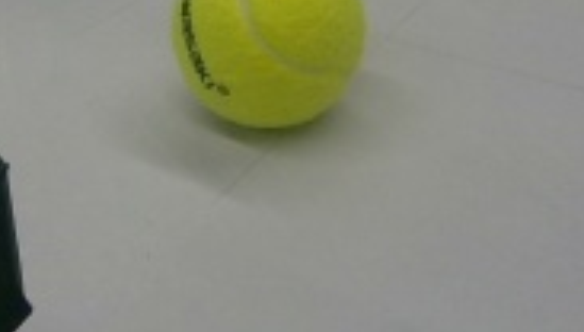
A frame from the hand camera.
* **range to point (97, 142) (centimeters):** 24
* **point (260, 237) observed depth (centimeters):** 21
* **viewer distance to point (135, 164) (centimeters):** 23
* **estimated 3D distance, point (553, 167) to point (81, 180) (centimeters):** 16
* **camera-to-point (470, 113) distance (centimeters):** 26
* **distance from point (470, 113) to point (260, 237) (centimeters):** 11
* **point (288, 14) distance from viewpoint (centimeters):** 21
